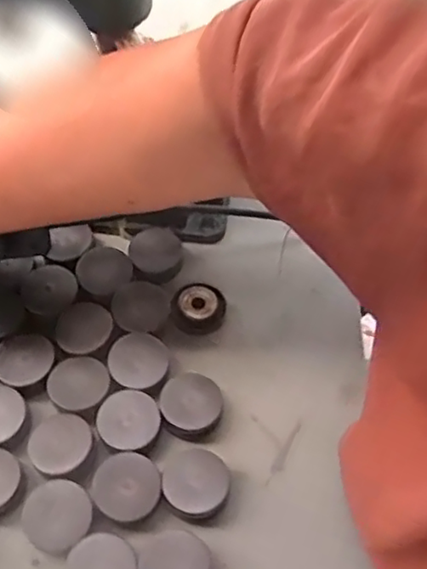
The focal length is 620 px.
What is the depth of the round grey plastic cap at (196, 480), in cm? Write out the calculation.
Edges: (196, 447), (196, 520)
Physical size ~ 3.6 cm
Size in pixels = 520 - 447 = 73 px
Distance from the camera = focal length * physical size / size in pixels = 620 * 3.6 / 73 = 30.6 cm
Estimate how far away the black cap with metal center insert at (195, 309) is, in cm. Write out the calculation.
Edges: (171, 306), (227, 306)
Physical size ~ 3.3 cm
Size in pixels = 227 - 171 = 56 px
Distance from the camera = focal length * physical size / size in pixels = 620 * 3.3 / 56 = 36.5 cm
